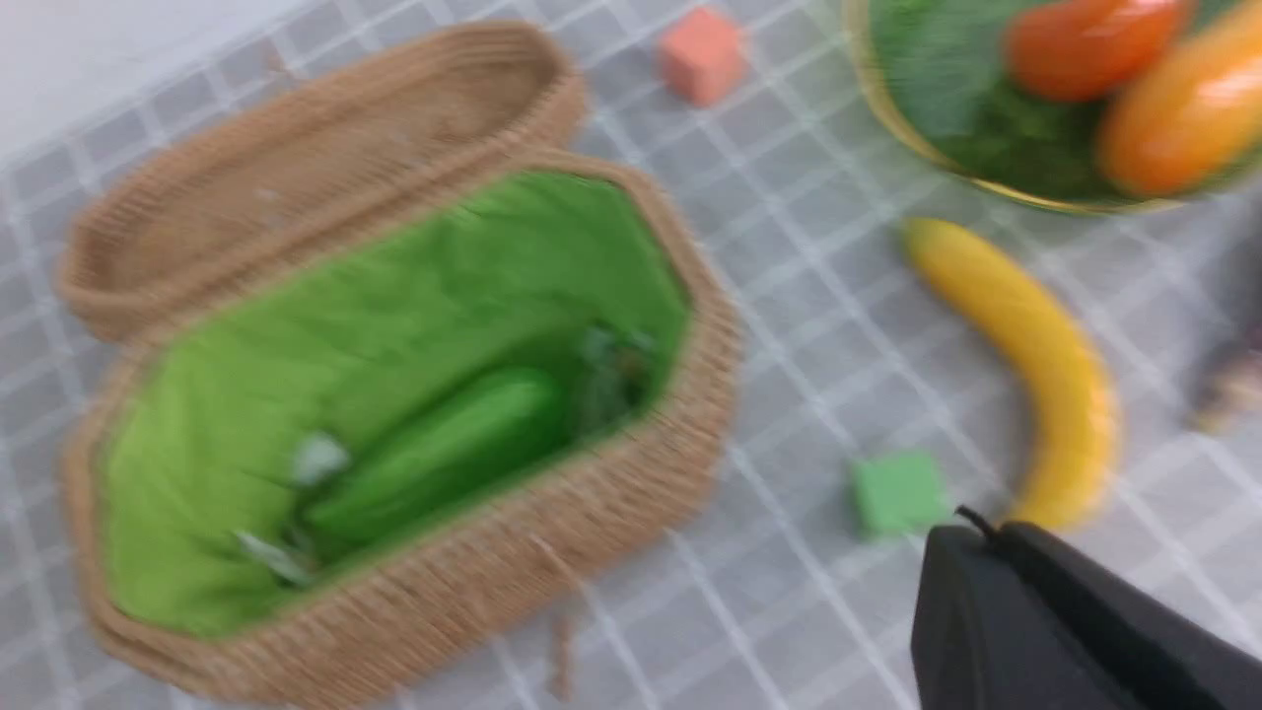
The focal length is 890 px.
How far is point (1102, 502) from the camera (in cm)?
43.7
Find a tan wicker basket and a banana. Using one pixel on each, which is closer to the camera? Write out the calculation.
Tan wicker basket: pixel (454, 111), depth ≈ 51.8 cm
Banana: pixel (966, 269), depth ≈ 44.9 cm
Depths: 44.9 < 51.8
Answer: banana
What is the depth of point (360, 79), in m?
0.509
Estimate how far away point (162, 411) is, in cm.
35.7
